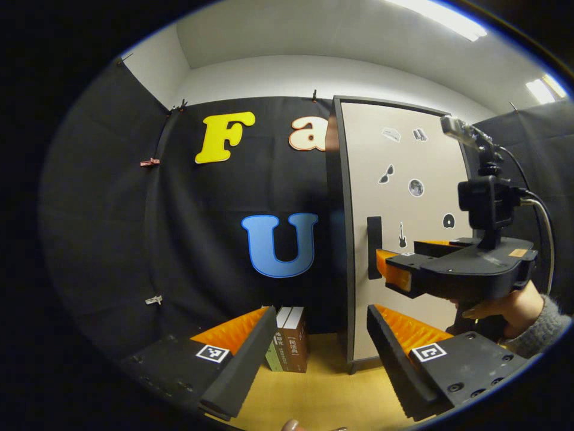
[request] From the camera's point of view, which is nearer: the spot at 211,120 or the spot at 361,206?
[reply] spot at 361,206
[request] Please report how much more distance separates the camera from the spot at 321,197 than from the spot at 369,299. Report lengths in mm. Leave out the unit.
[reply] 460
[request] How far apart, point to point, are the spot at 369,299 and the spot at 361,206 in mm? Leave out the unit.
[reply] 257
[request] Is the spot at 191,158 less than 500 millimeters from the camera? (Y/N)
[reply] N
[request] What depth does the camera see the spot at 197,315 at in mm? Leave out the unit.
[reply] 764
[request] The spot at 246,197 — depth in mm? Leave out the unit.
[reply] 837
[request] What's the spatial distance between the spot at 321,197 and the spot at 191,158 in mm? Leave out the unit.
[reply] 674
